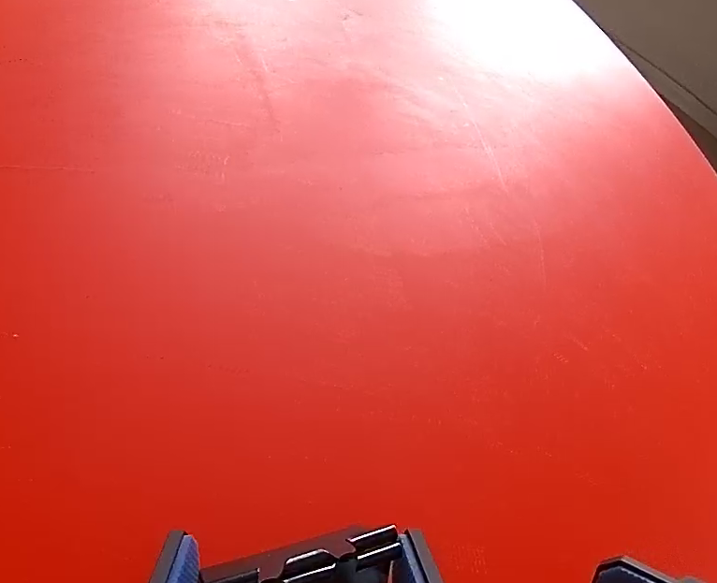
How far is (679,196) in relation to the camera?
29.2 centimetres

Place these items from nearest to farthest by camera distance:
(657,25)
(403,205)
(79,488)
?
1. (79,488)
2. (403,205)
3. (657,25)

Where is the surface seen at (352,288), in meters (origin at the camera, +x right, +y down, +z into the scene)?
(-0.002, -0.001, 0.173)

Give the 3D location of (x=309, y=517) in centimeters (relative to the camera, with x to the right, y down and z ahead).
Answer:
(-1.1, 5.4, 13.0)

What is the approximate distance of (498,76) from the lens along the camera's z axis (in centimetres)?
28.9

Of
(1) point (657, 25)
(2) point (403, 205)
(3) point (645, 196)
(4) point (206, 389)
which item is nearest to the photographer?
(4) point (206, 389)

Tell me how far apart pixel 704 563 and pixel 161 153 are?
236 mm

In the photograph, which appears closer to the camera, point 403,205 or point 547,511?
point 547,511

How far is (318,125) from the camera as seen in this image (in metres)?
0.21

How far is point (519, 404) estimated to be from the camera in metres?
0.17

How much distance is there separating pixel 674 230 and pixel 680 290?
44 mm

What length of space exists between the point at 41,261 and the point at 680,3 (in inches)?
79.54

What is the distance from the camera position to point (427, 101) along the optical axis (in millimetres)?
248

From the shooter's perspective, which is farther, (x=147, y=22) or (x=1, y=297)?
(x=147, y=22)

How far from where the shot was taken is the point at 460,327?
17.9 cm

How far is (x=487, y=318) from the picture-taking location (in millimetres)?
184

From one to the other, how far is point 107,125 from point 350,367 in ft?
0.39

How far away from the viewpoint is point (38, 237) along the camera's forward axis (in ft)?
0.49

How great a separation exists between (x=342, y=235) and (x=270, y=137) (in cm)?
4.9

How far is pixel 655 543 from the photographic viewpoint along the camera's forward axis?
15.9cm

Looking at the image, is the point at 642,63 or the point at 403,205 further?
the point at 642,63

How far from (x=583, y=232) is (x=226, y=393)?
16.6 centimetres

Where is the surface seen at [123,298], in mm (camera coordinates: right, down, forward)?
(-63, 0, 147)
